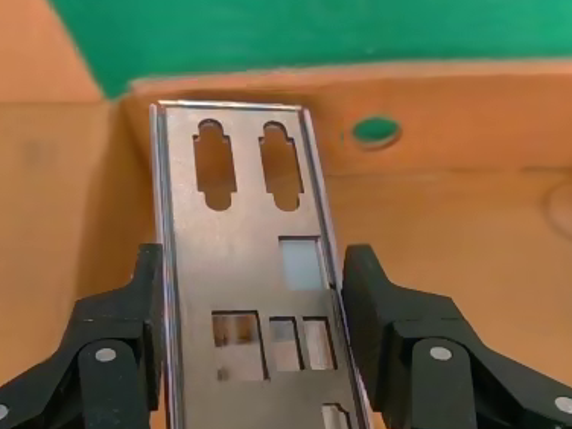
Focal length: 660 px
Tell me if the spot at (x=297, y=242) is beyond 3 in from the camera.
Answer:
Yes.
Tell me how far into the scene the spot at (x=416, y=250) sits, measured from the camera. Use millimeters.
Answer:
247 mm.
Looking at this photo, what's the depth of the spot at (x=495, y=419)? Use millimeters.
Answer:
113 mm.
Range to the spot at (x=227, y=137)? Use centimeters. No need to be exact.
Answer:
19 cm.
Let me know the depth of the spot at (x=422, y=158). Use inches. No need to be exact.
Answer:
10 in.
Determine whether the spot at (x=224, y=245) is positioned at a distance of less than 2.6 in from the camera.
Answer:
No.
